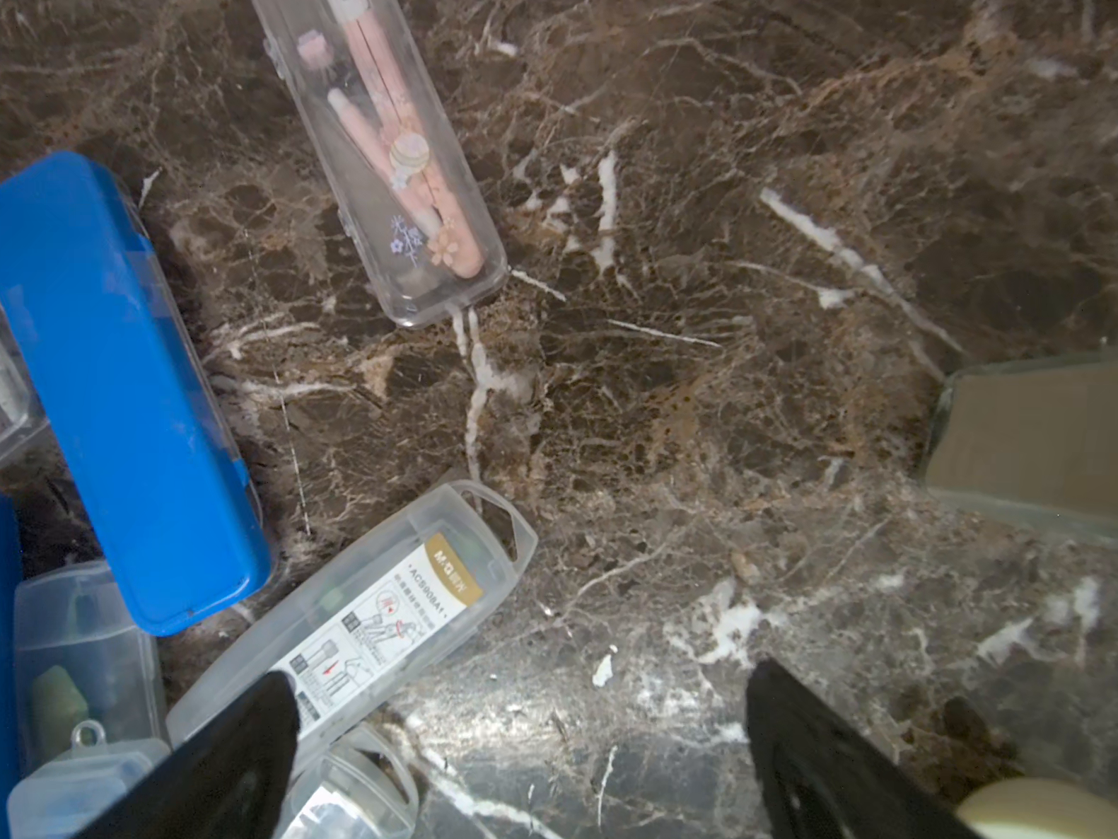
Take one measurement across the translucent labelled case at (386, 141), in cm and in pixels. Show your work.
Real span ≈ 4.4 cm
Endpoints: (324, 169), (445, 116)
Span in the image = √((445 - 324)² + (169 - 116)²) = 132 px
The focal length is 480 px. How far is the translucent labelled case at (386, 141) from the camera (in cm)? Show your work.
Depth = focal length · real span / span in the image = 480 · 4.4 / 132 = 16.0 cm
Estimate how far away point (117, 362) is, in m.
0.161
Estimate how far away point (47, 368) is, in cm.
16.3
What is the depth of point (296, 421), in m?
0.176
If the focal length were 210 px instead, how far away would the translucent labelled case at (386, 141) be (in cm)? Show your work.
Depth = focal length · real span / span in the image = 210 · 4.4 / 132 = 7.0 cm
